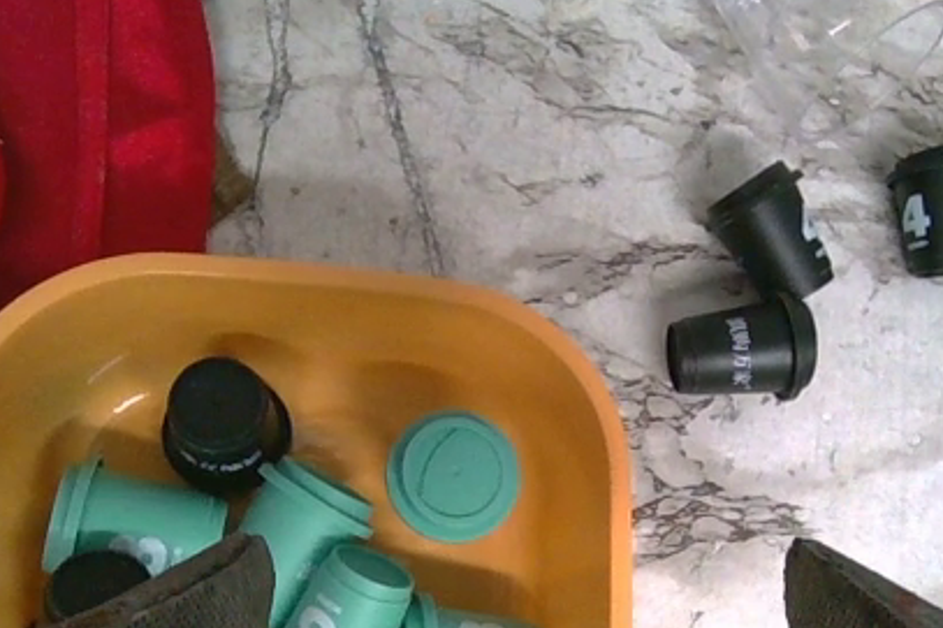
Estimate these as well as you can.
Considering only the image, should the red cloth at (8, 100) be slid left or right to align with the gripper? Answer in JSON.
Answer: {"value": "right"}
The red cloth at (8, 100) won't move. To reach it, does the orange basket at (63, 378) go up or down in the image? Answer in JSON.
Answer: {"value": "up"}
Is the gripper located left or right of the orange basket at (63, 378) in the camera view? Answer in JSON.
Answer: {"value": "right"}
i'm wondering: would 7 cm forward leave the fingertips short of the red cloth at (8, 100)? Answer in JSON.
Answer: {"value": true}
